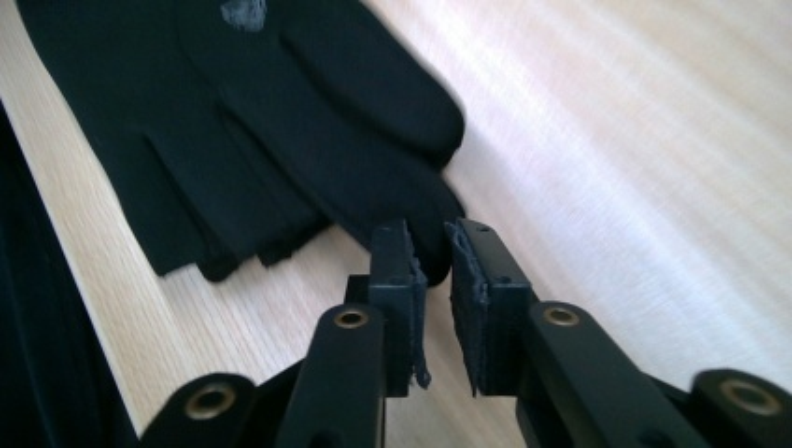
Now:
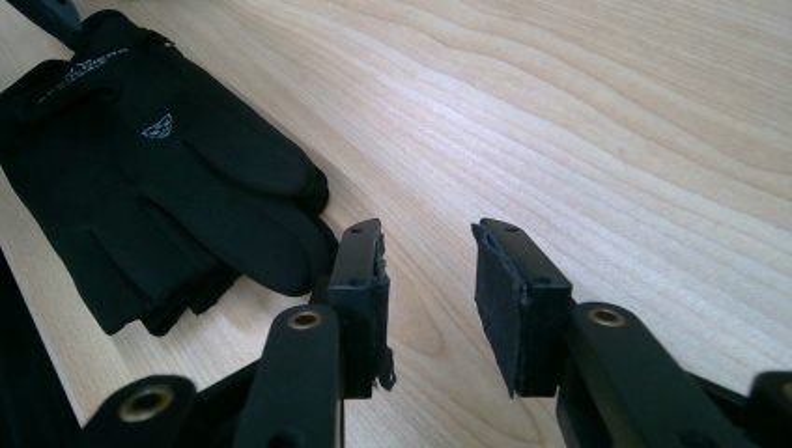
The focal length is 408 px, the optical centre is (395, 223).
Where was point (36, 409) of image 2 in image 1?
[47, 322]
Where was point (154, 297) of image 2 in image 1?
[233, 249]
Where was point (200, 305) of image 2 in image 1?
[272, 257]
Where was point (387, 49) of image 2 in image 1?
out of view
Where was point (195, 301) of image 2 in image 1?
[267, 252]
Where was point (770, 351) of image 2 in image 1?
out of view
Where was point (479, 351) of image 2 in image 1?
hidden
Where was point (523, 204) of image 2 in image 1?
[701, 220]
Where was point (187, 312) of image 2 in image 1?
[253, 261]
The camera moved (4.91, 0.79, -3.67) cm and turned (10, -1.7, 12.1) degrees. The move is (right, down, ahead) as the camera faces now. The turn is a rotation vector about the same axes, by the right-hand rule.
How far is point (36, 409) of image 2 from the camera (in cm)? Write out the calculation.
Match in image 1: (47, 322)
Lens distortion: small
Corrected for the turn = (47, 322) rotated by (-10, 1.7, -12.1) degrees = (79, 473)
Parallax in y = 473 - 409 = 64 px
Pixels from centre = 473 - 223 = 250 px
Depth = (focal length * move down - pixels from centre * move ahead) / parallax = (408 * 0.79 - 250 * (-3.67)) / 64 = (322.32 - (-917.5)) / 64 = 1239.82 / 64 = 19.4 cm
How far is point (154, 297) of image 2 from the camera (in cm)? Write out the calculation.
Match in image 1: (233, 249)
Lens distortion: small
Corrected for the turn = (233, 249) rotated by (-10, 1.7, -12.1) degrees = (258, 354)
Parallax in x = 258 - 154 = 104 px
Pixels from centre = 258 - 395 = -137 px
Depth = (focal length * move right - pixels from centre * move ahead) / parallax = (408 * 4.91 - (-137) * (-3.67)) / 104 = (2003.28 - 502.79) / 104 = 1500.49 / 104 = 14.4 cm
